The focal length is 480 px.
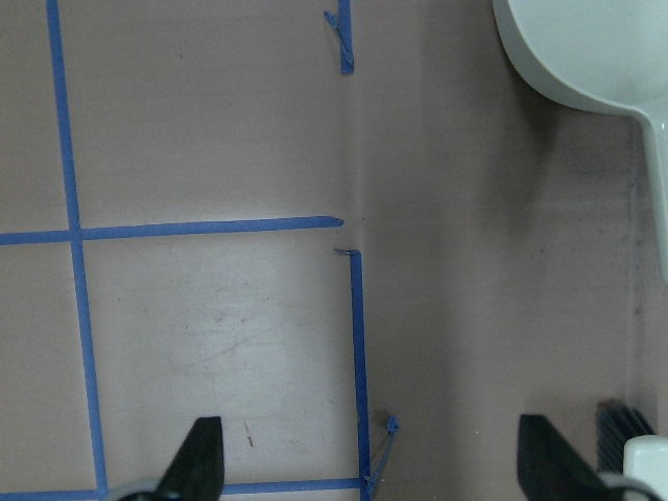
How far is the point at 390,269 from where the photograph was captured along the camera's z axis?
421 mm

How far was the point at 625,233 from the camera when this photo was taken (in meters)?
0.417

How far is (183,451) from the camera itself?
12.3cm

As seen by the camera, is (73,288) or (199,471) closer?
(199,471)

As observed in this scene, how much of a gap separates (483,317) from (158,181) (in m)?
0.306

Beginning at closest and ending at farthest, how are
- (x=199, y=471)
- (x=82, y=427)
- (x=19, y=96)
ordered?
(x=199, y=471), (x=19, y=96), (x=82, y=427)

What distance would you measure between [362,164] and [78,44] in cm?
25.8

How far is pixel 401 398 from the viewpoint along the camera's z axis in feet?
1.418

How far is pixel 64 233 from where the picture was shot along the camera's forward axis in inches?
16.50

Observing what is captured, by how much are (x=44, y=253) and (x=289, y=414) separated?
25.8cm

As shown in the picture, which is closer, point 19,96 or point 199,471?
point 199,471

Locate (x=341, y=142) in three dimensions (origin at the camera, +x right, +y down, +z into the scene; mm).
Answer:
(4, -94, 411)

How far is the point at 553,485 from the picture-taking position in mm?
121

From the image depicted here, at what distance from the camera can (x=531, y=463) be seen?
0.442ft

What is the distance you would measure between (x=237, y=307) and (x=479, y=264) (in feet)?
0.704

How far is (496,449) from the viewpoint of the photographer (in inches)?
17.18

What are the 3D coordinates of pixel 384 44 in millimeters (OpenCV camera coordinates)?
(40, -174, 403)

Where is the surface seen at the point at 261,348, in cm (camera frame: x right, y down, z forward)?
(-6.7, 8.5, 42.9)

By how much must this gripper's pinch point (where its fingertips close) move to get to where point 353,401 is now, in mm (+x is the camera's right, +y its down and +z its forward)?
(2, 76, 273)

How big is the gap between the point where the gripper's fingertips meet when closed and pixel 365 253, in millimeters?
266

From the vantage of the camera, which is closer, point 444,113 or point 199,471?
point 199,471

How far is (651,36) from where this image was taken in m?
0.400

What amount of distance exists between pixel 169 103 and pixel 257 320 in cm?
20.0

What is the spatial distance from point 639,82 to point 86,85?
1.524 feet

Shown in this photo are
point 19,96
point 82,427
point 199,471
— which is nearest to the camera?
point 199,471

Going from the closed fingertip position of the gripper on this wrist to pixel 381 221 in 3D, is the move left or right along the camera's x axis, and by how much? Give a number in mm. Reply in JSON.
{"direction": "right", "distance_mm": 26}

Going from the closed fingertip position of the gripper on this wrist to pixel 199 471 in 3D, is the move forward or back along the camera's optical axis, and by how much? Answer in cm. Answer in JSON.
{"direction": "back", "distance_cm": 3.8}
